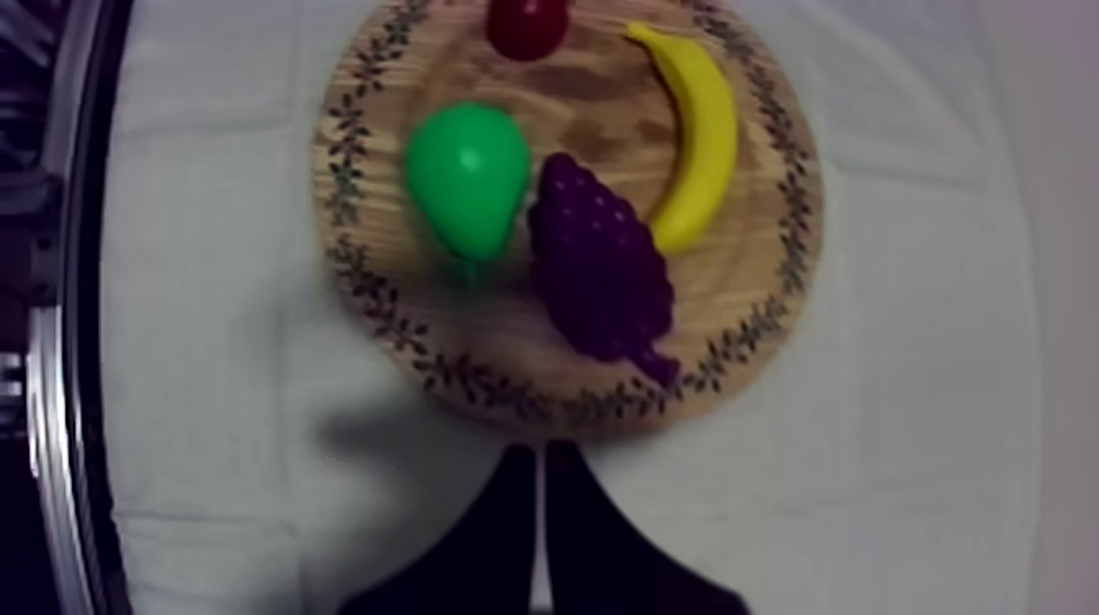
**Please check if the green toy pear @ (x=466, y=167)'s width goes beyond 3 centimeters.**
Yes.

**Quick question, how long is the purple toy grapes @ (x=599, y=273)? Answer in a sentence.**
Lengthwise, the purple toy grapes @ (x=599, y=273) comes in at around 12.4 centimeters.

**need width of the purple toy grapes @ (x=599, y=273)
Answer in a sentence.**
The physical width of the purple toy grapes @ (x=599, y=273) comes out to 6.1 centimeters.

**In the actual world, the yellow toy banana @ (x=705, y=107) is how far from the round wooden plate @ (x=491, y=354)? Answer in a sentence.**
The direct distance between the yellow toy banana @ (x=705, y=107) and the round wooden plate @ (x=491, y=354) works out to 18.0 centimeters.

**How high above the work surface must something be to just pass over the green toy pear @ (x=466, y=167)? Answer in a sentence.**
The top of the green toy pear @ (x=466, y=167) is 5.2 centimeters above the work surface.

